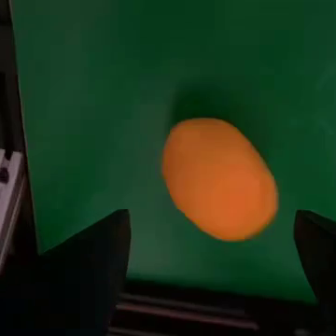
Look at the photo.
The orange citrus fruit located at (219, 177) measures 5 cm across.
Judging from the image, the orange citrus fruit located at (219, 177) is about 7 cm long.
